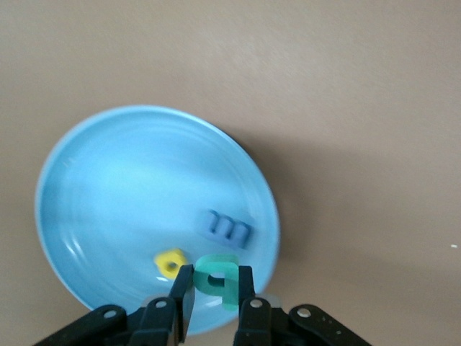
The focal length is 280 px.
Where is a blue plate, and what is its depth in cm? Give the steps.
Pixel: (130, 180)
Edges: (36, 223), (269, 188)
Apparent size = sqrt((269 - 36)^2 + (223 - 188)^2) = 236 px
Real size: about 19.3 cm
Distance = focal length * real size / apparent size = 280 * 19.3 / 236 = 22.9 cm
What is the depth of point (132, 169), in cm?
23.4
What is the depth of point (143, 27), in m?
0.21
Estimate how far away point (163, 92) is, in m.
0.22
